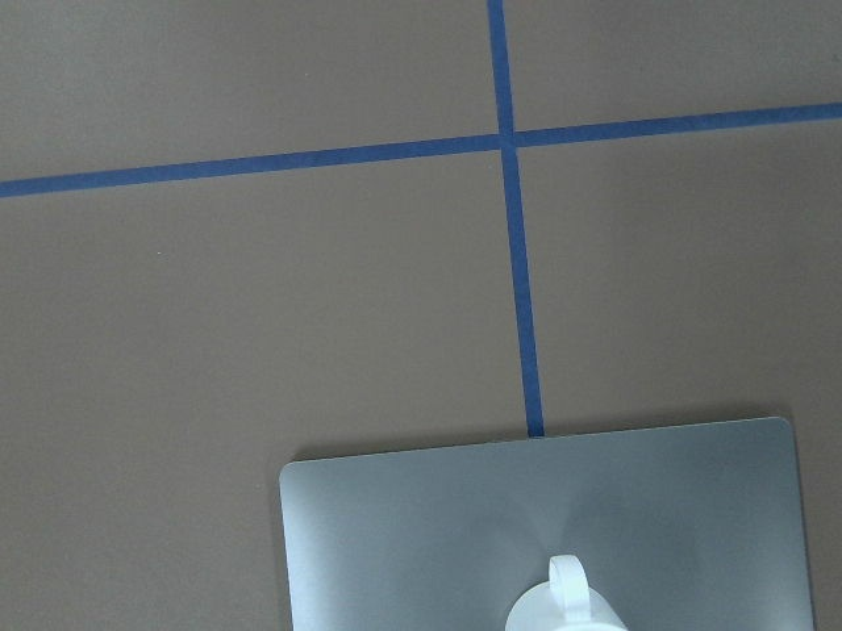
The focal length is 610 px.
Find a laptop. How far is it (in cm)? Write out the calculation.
Position in the image: (434, 539)
Endpoints: (287, 566), (802, 522)
Size in pixels = sqrt((802 - 287)^2 + (566 - 522)^2) = 517 px
Physical size: about 29.7 cm
Distance = focal length * physical size / size in pixels = 610 * 29.7 / 517 = 35.0 cm
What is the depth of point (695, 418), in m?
0.360
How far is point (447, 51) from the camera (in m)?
0.369
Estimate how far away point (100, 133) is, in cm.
37.5
